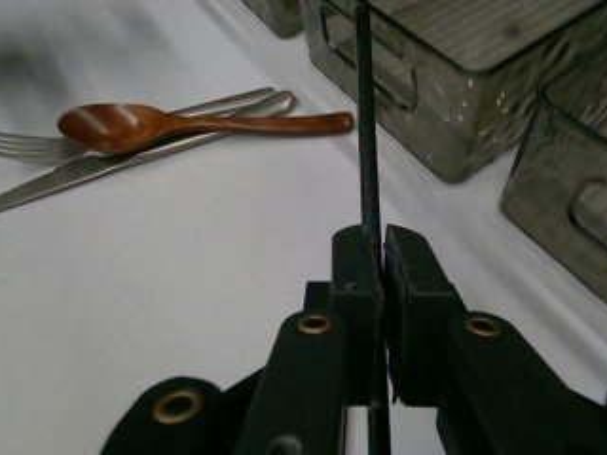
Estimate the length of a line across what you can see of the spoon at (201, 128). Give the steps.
Actual size ≈ 18.0 cm
Edges: (59, 128), (349, 128)
Size in the image = 349 − 59 = 290 px
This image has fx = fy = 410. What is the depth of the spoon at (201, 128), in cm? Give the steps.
Depth = focal length × actual size / size in the image = 410 × 18.0 / 290 = 25.4 cm
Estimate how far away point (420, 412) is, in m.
0.17
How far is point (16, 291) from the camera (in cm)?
22.7
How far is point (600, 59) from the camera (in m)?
0.19
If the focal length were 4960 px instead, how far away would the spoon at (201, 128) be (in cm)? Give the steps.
Depth = focal length × actual size / size in the image = 4960 × 18.0 / 290 = 307.9 cm
